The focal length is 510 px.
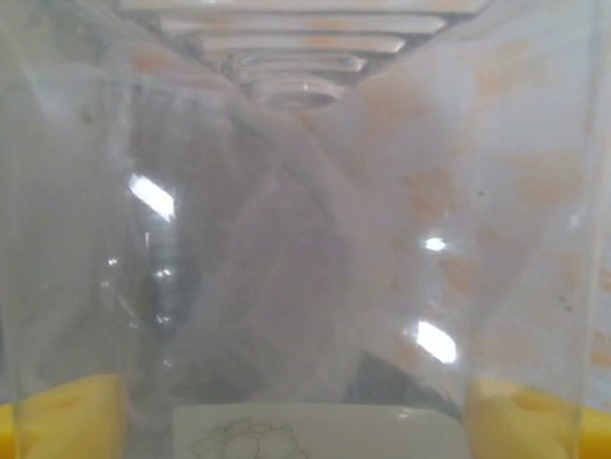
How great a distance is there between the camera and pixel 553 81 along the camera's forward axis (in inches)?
19.39

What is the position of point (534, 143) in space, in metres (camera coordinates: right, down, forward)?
(0.230, -0.087, 0.510)

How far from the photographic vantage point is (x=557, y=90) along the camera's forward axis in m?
0.496

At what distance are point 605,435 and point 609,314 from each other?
443 millimetres

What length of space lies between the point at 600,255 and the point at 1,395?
0.468 meters

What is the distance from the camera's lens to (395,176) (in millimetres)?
509

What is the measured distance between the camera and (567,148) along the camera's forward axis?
19.74 inches

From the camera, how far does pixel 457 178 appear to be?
1.691 ft

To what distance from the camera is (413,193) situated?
0.512 metres

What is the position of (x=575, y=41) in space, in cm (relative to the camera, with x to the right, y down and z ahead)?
(24.6, -17.1, 46.0)

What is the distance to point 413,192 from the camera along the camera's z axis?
51.2 centimetres

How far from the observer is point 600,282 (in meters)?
0.432
